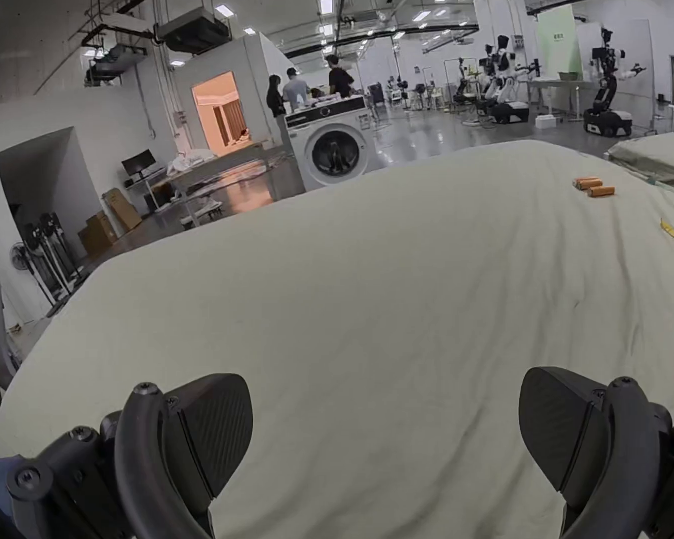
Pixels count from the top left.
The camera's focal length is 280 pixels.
**Find the depth of pixel <451, 479>.**
18.9 cm.

**What's the depth to pixel <307, 225>?**
71.2 cm.

**Depth reading at pixel <507, 285>?**
34.0 cm.

**Estimate depth: pixel <263, 56>.**
523.6 cm.

